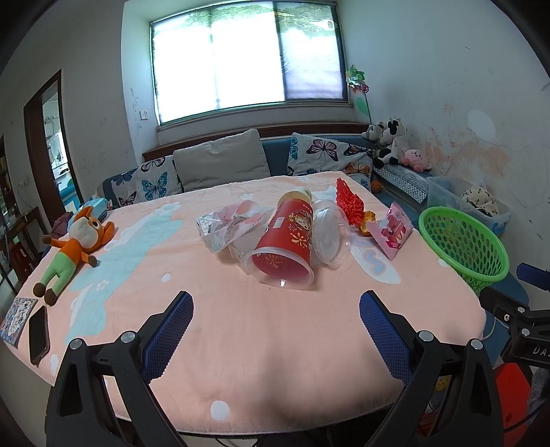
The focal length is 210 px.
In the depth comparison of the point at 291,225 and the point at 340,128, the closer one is the point at 291,225.
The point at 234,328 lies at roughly 0.24 m from the camera.
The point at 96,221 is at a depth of 0.45 m.
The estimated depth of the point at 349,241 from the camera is 0.38 m.
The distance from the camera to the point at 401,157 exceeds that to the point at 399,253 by 0.83 m.
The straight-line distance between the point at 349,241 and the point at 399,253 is 0.10 m.
